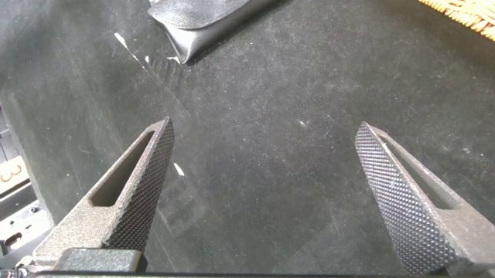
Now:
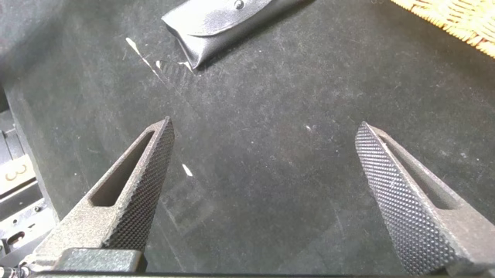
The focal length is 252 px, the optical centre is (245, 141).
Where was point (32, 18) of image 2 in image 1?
[20, 15]
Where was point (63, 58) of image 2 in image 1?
[52, 56]
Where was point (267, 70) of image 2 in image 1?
[258, 63]
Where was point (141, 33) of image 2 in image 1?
[130, 28]
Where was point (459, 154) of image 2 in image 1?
[461, 150]
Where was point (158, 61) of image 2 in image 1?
[147, 56]
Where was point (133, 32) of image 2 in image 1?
[121, 26]
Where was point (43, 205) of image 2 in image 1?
[39, 206]
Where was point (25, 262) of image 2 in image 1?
[21, 264]
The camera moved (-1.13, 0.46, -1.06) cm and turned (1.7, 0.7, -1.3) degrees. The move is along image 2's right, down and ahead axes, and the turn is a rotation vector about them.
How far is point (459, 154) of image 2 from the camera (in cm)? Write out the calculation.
Match in image 1: (461, 150)
Lens distortion: small
Without the rotation = (461, 150) rotated by (-1.7, -0.7, 1.3) degrees = (456, 162)
Shift in y = 162 − 154 = 8 px, too small to triangulate
Depth ≈ 19.5 cm
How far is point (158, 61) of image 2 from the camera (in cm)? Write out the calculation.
Match in image 1: (147, 56)
Lens distortion: small
Without the rotation = (147, 56) rotated by (-1.7, -0.7, 1.3) degrees = (146, 62)
Shift in x = 146 − 158 = -12 px
Pixels from centre = 146 − 245 = -99 px
Depth = (focal length × move right − pixels from centre × move ahead) / shift = (252 × (-1.13) − (-99) × (-1.06)) / (-12) = (-284.76 − 104.94) / (-12) = -389.7 / (-12) = 32.5 cm
